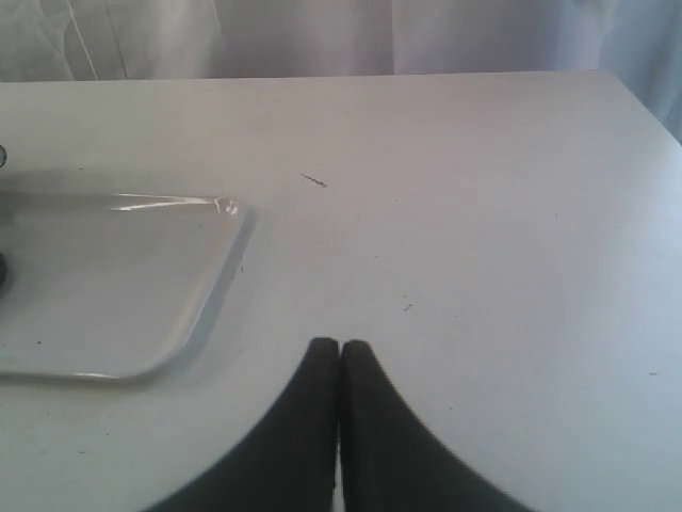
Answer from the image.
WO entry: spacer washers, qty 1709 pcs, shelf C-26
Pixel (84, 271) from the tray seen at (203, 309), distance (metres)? 0.112
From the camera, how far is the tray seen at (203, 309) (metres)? 0.360
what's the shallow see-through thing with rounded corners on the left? It looks like a clear plastic tray, partly out of frame.
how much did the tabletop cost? Can't tell the tabletop's price from a photo.
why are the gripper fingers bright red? They're not red, they're black.
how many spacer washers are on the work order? 1709 pcs
